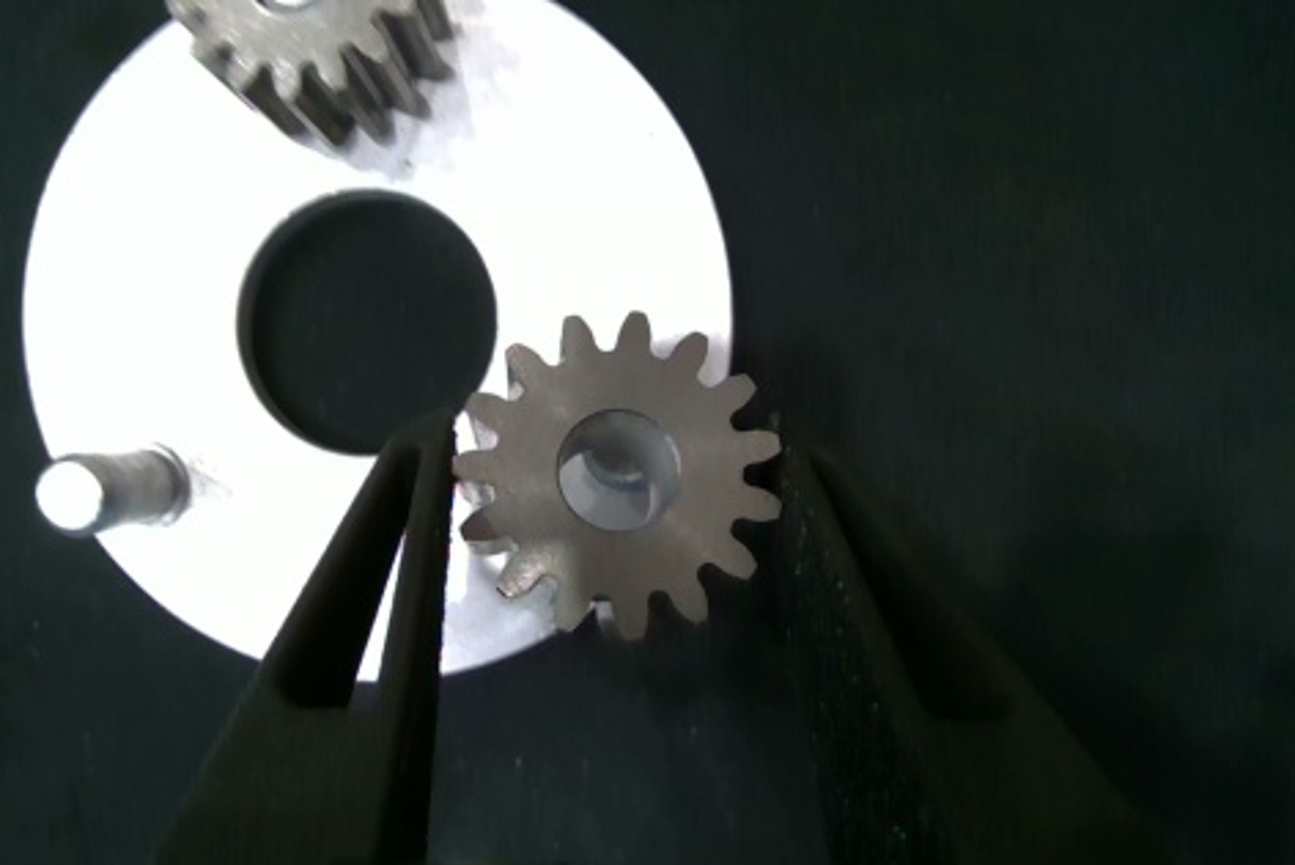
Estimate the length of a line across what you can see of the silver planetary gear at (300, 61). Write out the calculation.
Physical size ≈ 4.1 cm
Edges: (201, 61), (445, 61)
Size in the image = 445 - 201 = 244 px
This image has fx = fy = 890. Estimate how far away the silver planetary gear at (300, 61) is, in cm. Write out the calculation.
Distance = focal length * physical size / size in the image = 890 * 4.1 / 244 = 15.0 cm
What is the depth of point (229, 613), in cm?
17.3
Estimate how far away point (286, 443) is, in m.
0.169
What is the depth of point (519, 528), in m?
0.114
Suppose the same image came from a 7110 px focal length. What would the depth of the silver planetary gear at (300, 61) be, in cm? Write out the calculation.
Distance = focal length * physical size / size in the image = 7110 * 4.1 / 244 = 119.5 cm
